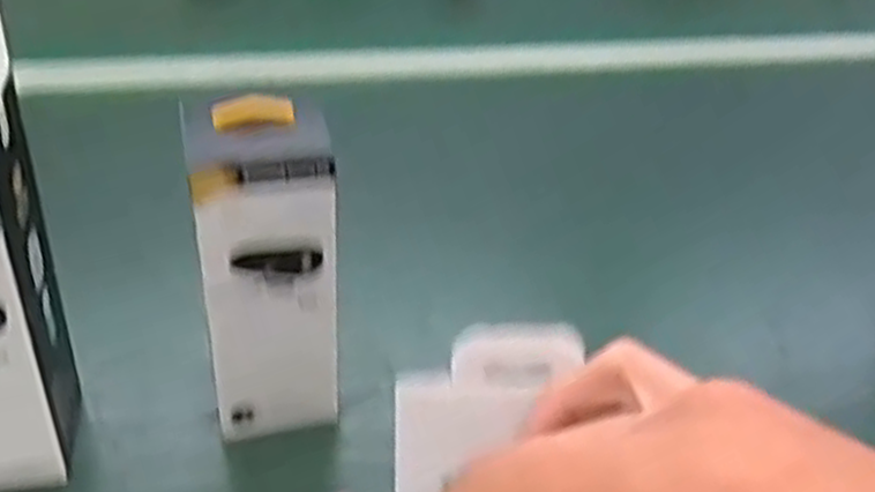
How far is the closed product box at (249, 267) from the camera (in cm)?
53.5
